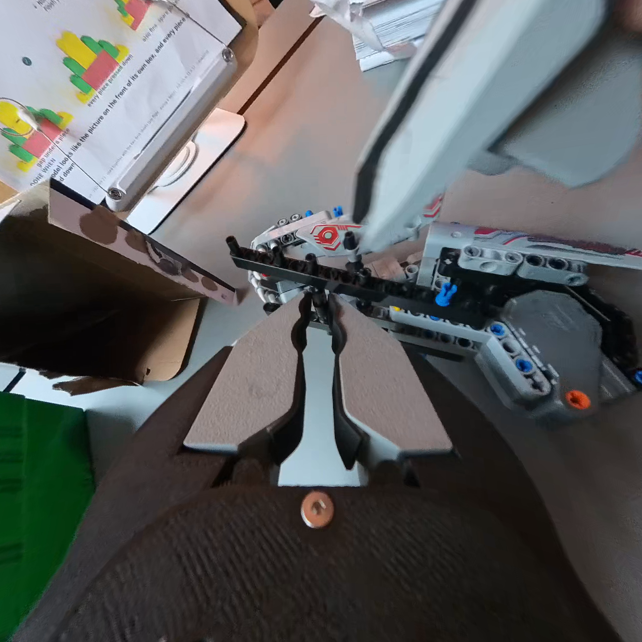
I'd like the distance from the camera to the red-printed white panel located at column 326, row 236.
About 139 mm
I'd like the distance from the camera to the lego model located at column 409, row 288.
About 119 mm
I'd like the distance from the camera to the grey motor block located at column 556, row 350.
About 101 mm
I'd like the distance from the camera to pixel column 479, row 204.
About 185 mm
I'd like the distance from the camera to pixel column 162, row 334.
About 276 mm
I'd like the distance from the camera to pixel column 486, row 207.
About 183 mm
